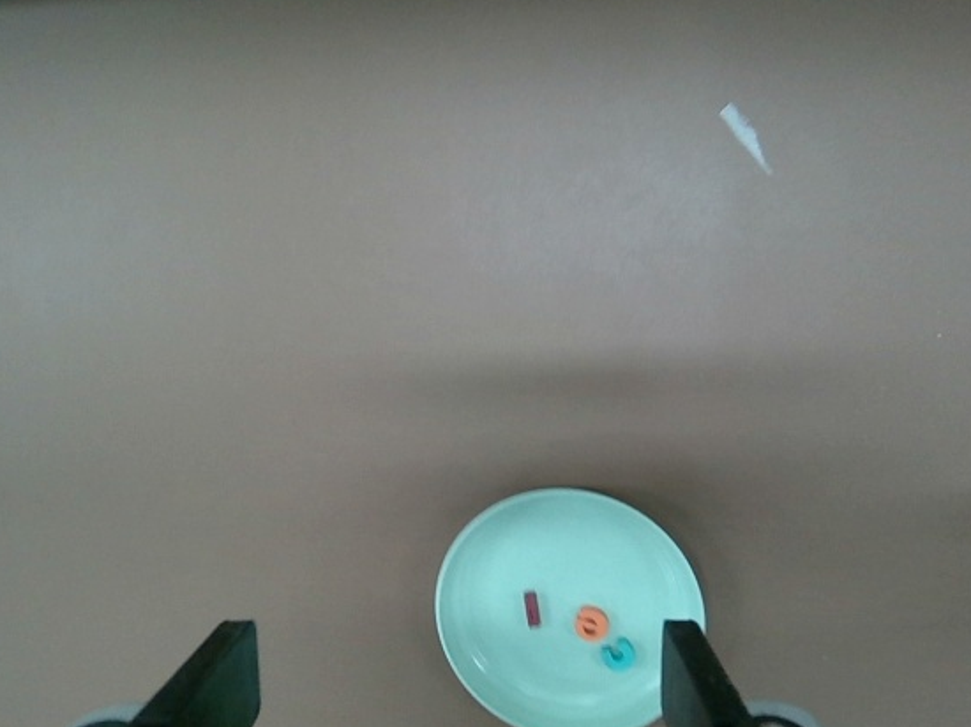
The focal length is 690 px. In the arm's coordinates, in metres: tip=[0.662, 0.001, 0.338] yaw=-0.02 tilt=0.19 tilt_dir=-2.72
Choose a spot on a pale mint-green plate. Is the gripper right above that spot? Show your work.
Pale mint-green plate: at (572, 546)
Where the gripper would land: (573, 381)
Offset right in the image ≈ 0.000 m
Offset up in the image ≈ -0.124 m
Image right, in the arm's axes = (cos(yaw), sin(yaw)) = (cos(-0.02), sin(-0.02)) = (1.000, -0.020)
Image up, in the arm's axes = (-sin(yaw), cos(yaw)) = (0.020, 1.000)
Move = offset right × image right + offset up × image up = 0.000 × (1.000, -0.020) + (-0.124) × (0.020, 1.000) = (-0.002, -0.124) m
Target = tip + move = (0.662, 0.001) + (-0.002, -0.124) = (0.660, -0.123) m
Distance to move = √((-0.002)² + (-0.124)²) = 0.124 m
Lined up (within 0.02 m)? 0.124 ≥ 0.02, so no
